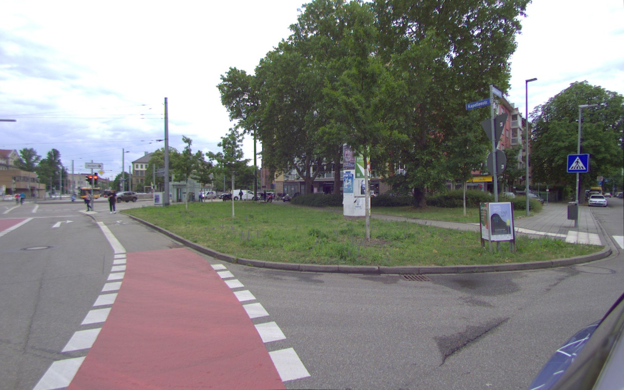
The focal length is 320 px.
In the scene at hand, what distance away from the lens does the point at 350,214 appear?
15800mm

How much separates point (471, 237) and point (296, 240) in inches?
221

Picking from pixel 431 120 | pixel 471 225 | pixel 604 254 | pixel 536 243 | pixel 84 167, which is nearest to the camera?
pixel 604 254

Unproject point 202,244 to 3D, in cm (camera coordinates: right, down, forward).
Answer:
(-290, 141, 894)

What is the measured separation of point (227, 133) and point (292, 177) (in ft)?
131

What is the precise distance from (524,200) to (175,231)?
25984mm

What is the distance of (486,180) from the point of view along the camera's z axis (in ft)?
160

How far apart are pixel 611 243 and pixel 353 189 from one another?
933 cm

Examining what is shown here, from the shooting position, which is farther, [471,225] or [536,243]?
[471,225]

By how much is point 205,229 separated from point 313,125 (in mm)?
14949

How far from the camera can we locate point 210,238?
9.93 m

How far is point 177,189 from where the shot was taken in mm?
49838

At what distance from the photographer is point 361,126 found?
8881 millimetres

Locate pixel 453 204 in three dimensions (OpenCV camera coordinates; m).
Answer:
(12.28, 1.04, 27.21)

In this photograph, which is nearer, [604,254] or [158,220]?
[604,254]

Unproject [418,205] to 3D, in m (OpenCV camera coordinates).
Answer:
(8.88, 1.08, 26.00)

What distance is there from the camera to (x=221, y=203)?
37.6m

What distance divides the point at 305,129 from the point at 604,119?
4464 cm

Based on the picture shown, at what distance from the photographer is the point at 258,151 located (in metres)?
46.1

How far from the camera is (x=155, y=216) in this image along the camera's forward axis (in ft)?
63.2

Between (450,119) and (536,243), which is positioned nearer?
(536,243)

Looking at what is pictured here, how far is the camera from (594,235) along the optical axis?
11616 mm

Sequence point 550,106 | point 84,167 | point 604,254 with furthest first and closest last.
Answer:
1. point 550,106
2. point 84,167
3. point 604,254
